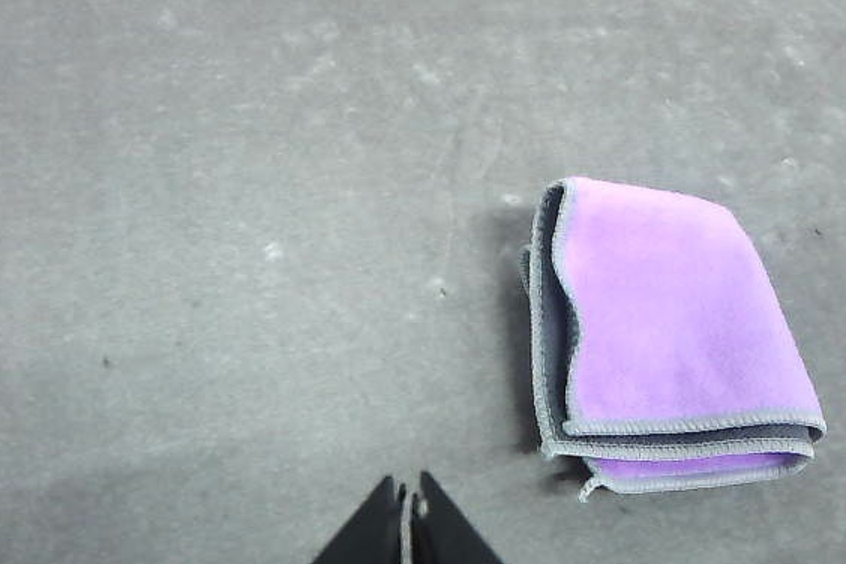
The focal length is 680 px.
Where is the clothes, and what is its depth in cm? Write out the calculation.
Pixel: (671, 335)
Endpoints: (656, 191), (687, 489)
Span in pixels = √((687 - 656)² + (489 - 191)²) = 300 px
Physical span ≈ 13.4 cm
Depth = focal length × physical span / span in pixels = 680 × 13.4 / 300 = 30.4 cm
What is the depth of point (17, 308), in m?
0.281
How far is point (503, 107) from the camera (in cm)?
38.0
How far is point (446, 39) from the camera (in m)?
0.397
